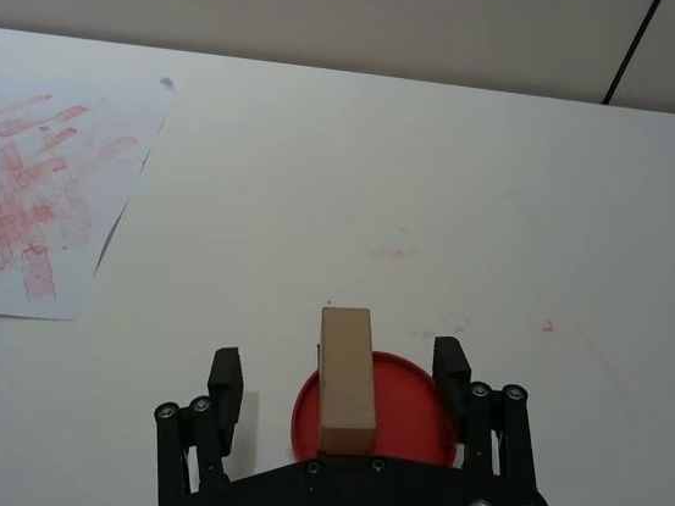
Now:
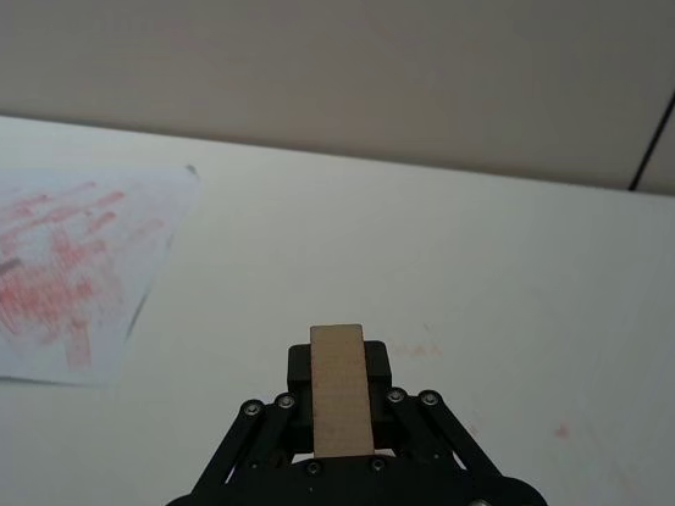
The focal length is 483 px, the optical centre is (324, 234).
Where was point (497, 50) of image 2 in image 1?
out of view
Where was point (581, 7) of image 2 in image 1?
out of view
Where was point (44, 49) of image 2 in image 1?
out of view
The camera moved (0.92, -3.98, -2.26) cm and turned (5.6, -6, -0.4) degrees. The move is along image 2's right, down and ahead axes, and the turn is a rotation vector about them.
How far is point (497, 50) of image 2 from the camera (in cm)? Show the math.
Same point in image 1: out of view, so can't triangulate
Depth by eye ≈ 32.4 cm
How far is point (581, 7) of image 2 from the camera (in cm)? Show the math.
Same point in image 1: out of view, so can't triangulate
Depth by eye ≈ 29.3 cm
